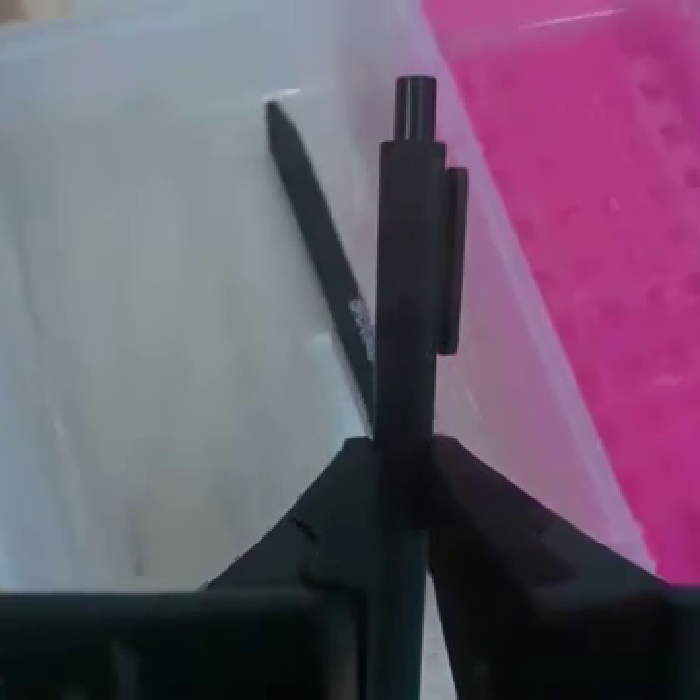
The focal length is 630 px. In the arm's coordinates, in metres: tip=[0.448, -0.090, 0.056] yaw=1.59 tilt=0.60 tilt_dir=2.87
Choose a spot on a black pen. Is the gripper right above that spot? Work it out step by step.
Black pen: at (413, 292)
Going straight down, the gripper lands at: (326, 472)
Error right in the image: about -0.003 m
Error up in the image: about 0.024 m
Image right, in the arm's axes = (cos(yaw), sin(yaw)) = (cos(1.59), sin(1.59)) = (-0.019, 1.000)
Image up, in the arm's axes = (-sin(yaw), cos(yaw)) = (-1.000, -0.019)
Move = error right * image right + error up * image up = -0.003 * (-0.019, 1.000) + 0.024 * (-1.000, -0.019) = (-0.024, -0.003) m
New position = tip + move = (0.448, -0.090) + (-0.024, -0.003) = (0.424, -0.093) m
Distance to move = sqrt((-0.024)^2 + (-0.003)^2) = 0.024 m
Lined up (within 0.02 m)? 0.024 >= 0.02, so no
